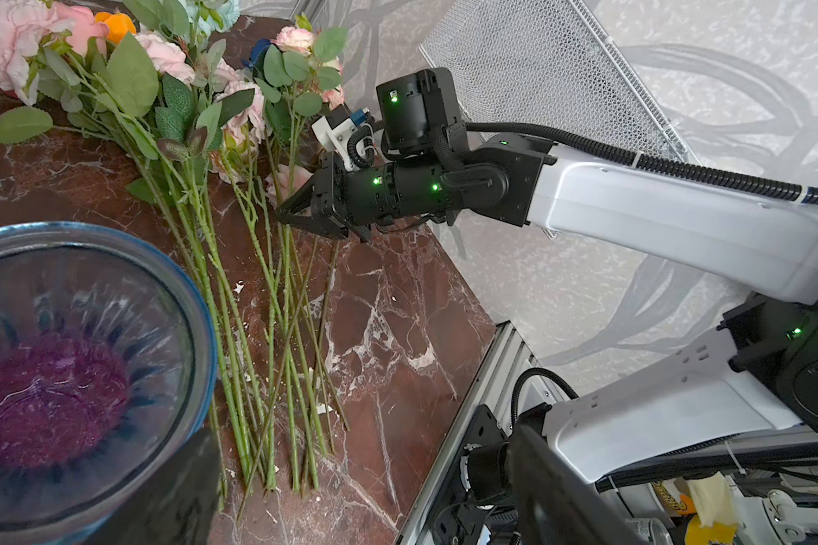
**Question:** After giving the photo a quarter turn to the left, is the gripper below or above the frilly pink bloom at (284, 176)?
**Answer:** above

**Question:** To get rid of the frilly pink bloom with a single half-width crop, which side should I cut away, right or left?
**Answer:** left

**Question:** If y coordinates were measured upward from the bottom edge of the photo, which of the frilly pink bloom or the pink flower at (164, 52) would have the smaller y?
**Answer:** the frilly pink bloom

